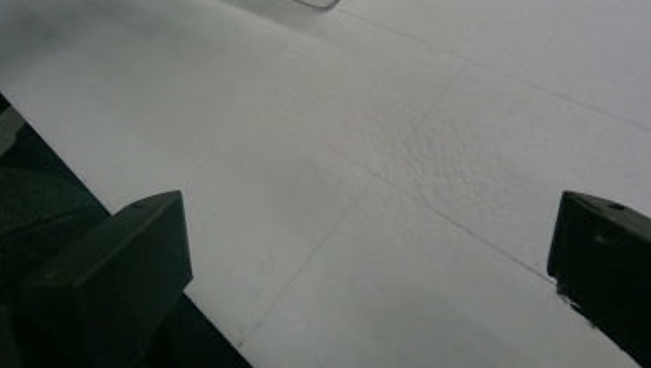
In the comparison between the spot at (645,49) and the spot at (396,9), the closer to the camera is the spot at (645,49).
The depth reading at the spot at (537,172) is 0.18 metres.
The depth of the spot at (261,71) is 0.25 metres.
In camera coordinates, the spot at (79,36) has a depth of 0.32 metres.
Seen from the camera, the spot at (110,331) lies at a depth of 0.07 metres.
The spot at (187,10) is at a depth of 0.30 metres.
